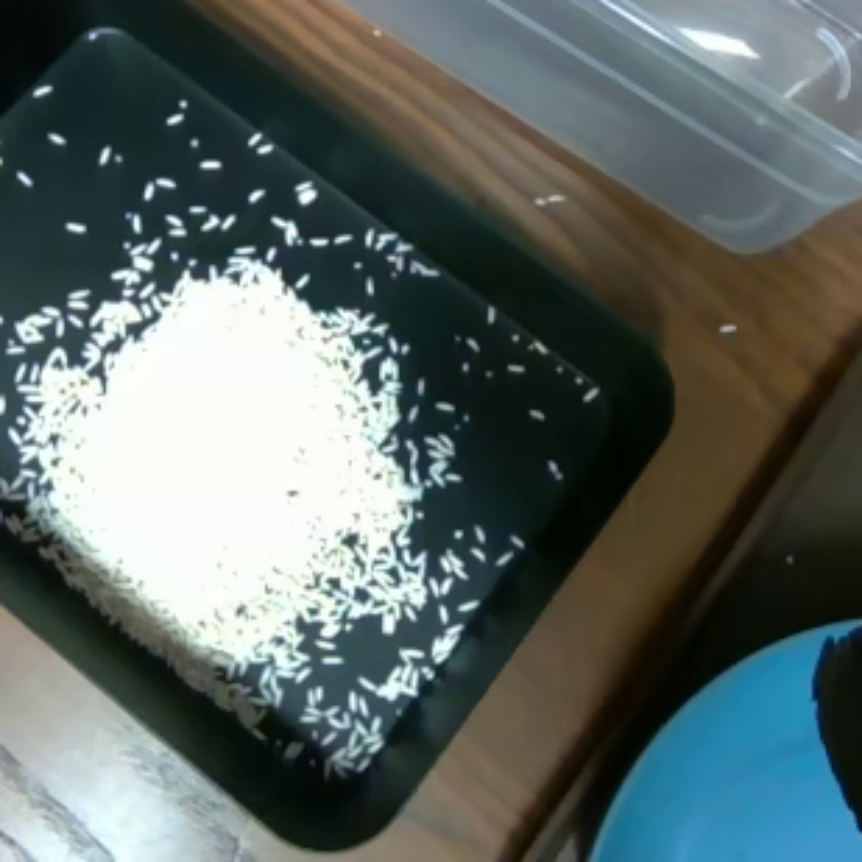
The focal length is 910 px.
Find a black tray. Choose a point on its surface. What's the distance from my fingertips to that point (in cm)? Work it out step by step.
Where the fingertips would meet: pixel (377, 683), depth ≈ 9.5 cm
Black tray: pixel (79, 26), depth ≈ 34.0 cm
Forward = object depth - fingertip depth = 34.0 - 9.5 = 24.5 cm
Right of the fingertips ≈ -11.5 cm
Down from the fingertips ≈ -16.0 cm
Straight-line distance = √(forward² + right² + down²) = √(24.5² + (-11.5)² + (-16.0)²) = 31.4 cm
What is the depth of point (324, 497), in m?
0.313
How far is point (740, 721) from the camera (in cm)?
27.4
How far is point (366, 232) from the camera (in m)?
0.334
